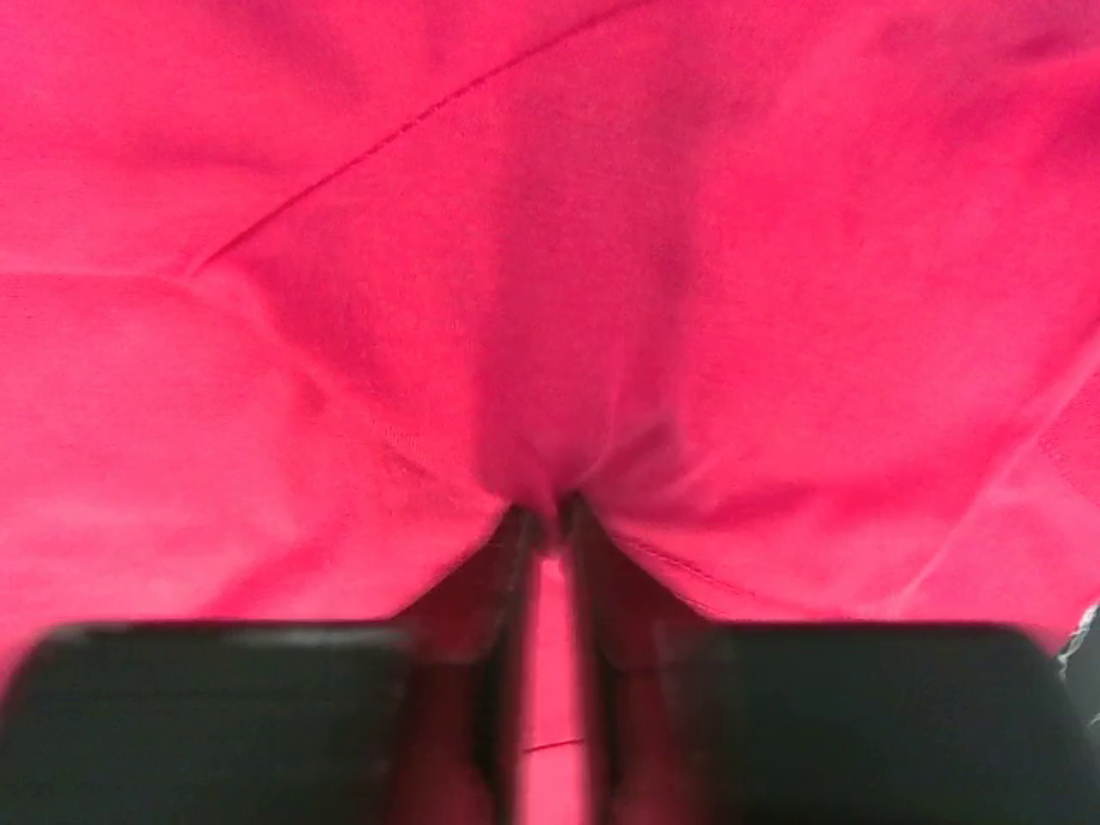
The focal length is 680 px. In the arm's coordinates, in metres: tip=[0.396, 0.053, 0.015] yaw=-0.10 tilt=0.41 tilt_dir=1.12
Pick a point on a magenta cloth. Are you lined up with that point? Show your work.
Magenta cloth: at (516, 224)
Where the gripper would land: (548, 507)
Error right in the image ≈ -0.005 m
Error up in the image ≈ 0.063 m
Image right, in the arm's axes = (cos(yaw), sin(yaw)) = (cos(-0.10), sin(-0.10)) = (0.995, -0.100)
Image up, in the arm's axes = (-sin(yaw), cos(yaw)) = (0.100, 0.995)
Move = error right × image right + error up × image up = -0.005 × (0.995, -0.100) + 0.063 × (0.100, 0.995) = (0.001, 0.063) m
New position = tip + move = (0.396, 0.053) + (0.001, 0.063) = (0.397, 0.116) m
Length of the move = √(0.001² + 0.063²) = 0.063 m
Lined up (within 0.02 m)? 0.063 ≥ 0.02, so no
